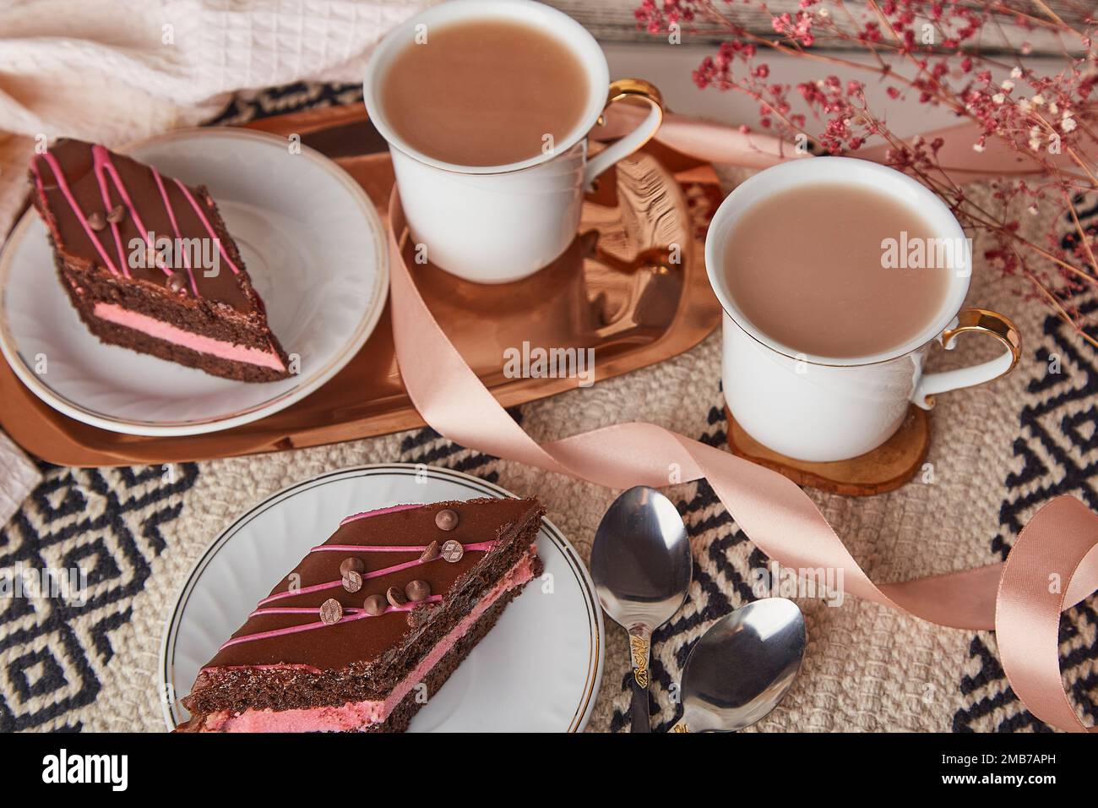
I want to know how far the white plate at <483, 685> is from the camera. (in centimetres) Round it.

53 cm

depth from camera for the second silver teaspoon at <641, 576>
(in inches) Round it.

21 in

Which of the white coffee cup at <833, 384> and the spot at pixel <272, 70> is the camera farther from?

The spot at pixel <272, 70>

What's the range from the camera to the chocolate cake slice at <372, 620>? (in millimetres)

514 mm

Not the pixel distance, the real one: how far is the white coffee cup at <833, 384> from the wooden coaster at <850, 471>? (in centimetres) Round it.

6 cm

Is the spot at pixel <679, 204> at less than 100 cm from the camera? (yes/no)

Yes

